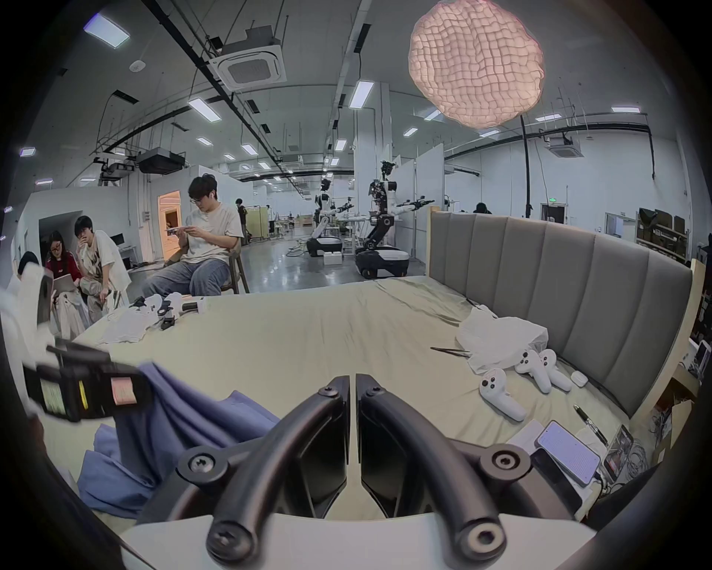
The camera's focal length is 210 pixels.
Q: If you stretched a string from pixel (350, 281) straight to pixel (303, 173), how long would it be?
A: approx 5.66 m
Q: Ranking pixel (438, 210) and pixel (303, 173) by distance from the camera, which comes out farther?
A: It's pixel (303, 173).
Q: Estimate the camera's range to pixel (353, 143).
A: The depth is 5.34 m.
Q: If you measured from the camera, would pixel (350, 281) or pixel (346, 112) be closer?
A: Pixel (350, 281), it seems.
Q: How much is the distance from pixel (353, 143) to pixel (346, 112)?
A: I get 1.14 m.
Q: Along the viewing direction, how far away is pixel (330, 134)?
A: 5.96 m from the camera.
Q: Report the point-to-point distance between pixel (330, 134) and pixel (438, 210).
A: It comes to 6.97 m.
Q: Pixel (197, 350) is how far from the camera?
A: Estimated at 0.50 m.
